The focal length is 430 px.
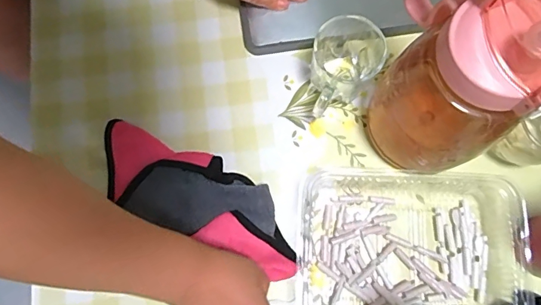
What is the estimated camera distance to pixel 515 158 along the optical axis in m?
0.460

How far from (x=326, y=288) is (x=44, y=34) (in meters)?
0.454

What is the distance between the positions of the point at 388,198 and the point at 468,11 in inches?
9.24

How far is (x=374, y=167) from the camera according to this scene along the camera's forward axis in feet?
1.634

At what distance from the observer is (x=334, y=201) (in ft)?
1.593

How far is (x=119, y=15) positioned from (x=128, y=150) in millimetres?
176

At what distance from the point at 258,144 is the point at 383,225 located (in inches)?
6.63

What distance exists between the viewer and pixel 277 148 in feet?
1.654

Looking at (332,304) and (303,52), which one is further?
(303,52)

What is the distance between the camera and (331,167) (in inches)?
19.50

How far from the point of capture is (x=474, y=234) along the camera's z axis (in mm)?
471

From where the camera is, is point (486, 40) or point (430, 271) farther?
point (430, 271)

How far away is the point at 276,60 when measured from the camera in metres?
0.528

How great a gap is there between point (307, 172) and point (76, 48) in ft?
1.057

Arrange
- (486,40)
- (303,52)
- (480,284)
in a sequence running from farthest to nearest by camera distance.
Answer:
1. (303,52)
2. (480,284)
3. (486,40)

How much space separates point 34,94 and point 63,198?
0.265 m

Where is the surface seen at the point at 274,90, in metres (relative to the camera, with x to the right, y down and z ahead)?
(0.005, -0.074, 0.518)

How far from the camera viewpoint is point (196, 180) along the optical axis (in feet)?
1.573

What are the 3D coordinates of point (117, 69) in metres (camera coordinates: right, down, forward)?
(-0.187, -0.102, 0.528)

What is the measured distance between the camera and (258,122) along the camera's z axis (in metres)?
0.511

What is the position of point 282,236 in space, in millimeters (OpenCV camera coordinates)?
(13, 93, 479)

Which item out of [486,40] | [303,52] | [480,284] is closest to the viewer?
[486,40]

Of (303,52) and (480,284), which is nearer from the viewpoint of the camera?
(480,284)
